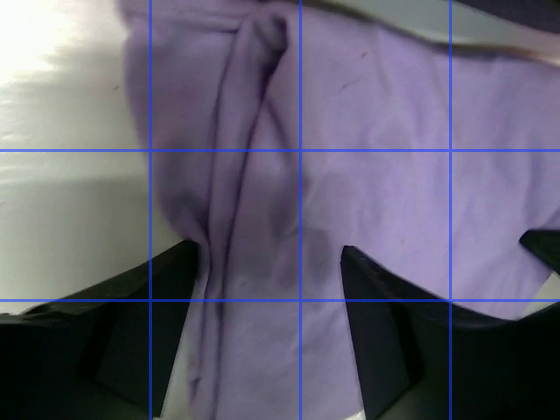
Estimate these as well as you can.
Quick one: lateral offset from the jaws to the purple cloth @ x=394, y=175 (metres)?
0.069 right
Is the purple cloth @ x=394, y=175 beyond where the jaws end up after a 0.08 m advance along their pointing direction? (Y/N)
N
